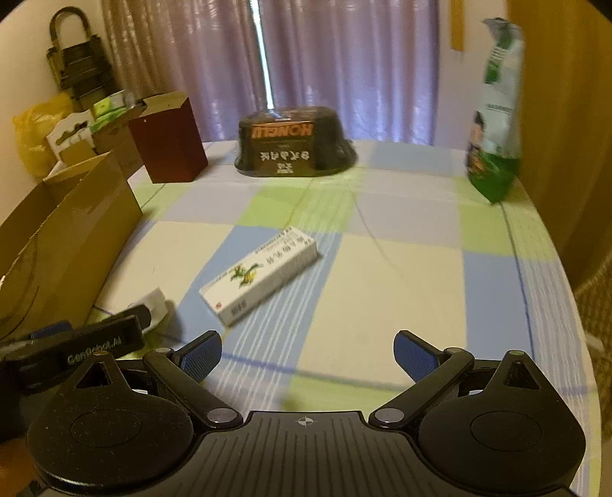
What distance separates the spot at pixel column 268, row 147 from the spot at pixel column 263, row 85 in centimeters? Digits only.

109.5

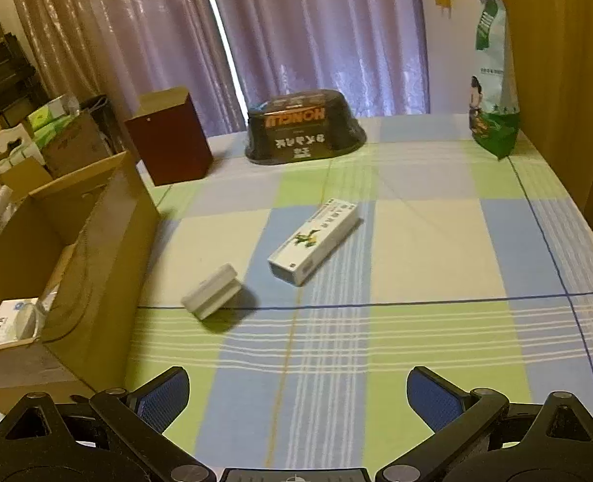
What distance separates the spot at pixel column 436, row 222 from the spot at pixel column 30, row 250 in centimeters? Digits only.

60.5

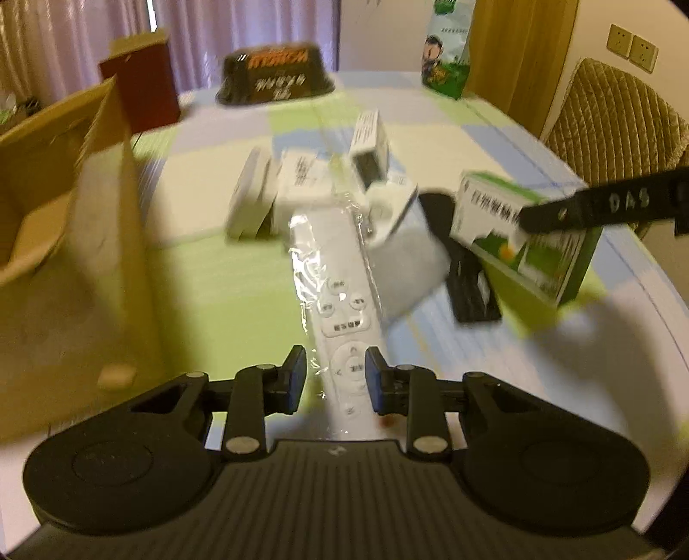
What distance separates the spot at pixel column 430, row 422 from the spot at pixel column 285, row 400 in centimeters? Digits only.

5.0

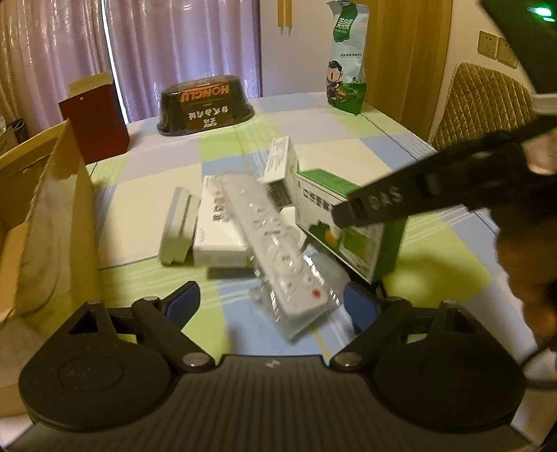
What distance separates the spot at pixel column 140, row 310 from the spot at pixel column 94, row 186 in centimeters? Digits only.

38.7

